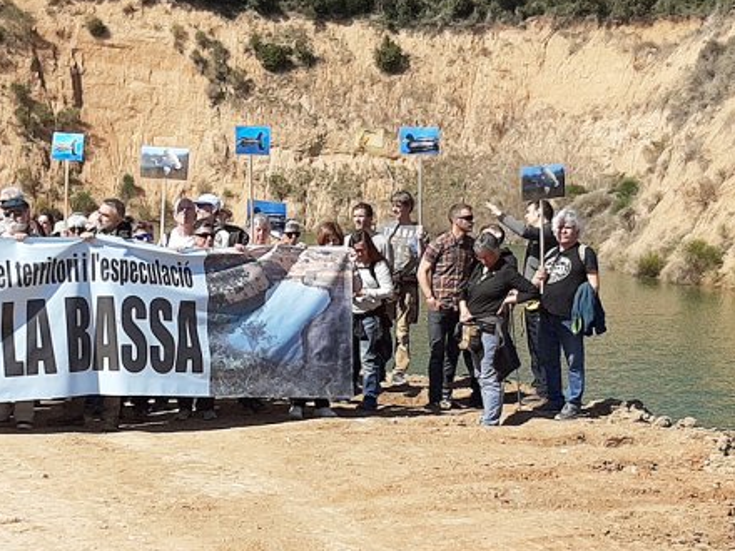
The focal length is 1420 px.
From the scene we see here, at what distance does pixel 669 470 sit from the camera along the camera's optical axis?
33.5 feet

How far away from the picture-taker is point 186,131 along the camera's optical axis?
54.7 m

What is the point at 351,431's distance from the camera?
36.8 feet

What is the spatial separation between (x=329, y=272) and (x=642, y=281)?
21.2 m

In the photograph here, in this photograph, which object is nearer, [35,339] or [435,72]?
[35,339]

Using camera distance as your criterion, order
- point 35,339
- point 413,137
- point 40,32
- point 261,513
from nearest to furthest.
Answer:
point 261,513 < point 35,339 < point 413,137 < point 40,32

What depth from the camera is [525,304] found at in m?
12.0

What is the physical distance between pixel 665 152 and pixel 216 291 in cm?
2968

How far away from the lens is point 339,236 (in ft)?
45.4

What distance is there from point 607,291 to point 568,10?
29650mm

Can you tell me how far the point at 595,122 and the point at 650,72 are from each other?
261 cm

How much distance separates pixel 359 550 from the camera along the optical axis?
7.62 metres

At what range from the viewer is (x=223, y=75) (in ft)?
183

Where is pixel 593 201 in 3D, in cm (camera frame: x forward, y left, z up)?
(4432, -679, 226)

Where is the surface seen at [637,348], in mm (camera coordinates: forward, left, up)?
(19659, -3579, -976)

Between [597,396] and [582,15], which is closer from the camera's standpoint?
[597,396]

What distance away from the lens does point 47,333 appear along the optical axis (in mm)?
10845

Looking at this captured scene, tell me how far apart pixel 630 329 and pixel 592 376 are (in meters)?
5.62

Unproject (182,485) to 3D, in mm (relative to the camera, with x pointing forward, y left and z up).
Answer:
(8960, 1173, -1334)

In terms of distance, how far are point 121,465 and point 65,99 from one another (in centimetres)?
4597

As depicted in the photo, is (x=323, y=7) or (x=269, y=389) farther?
(x=323, y=7)

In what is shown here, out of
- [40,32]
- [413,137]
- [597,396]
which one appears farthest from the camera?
[40,32]

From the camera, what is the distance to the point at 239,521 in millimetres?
8056
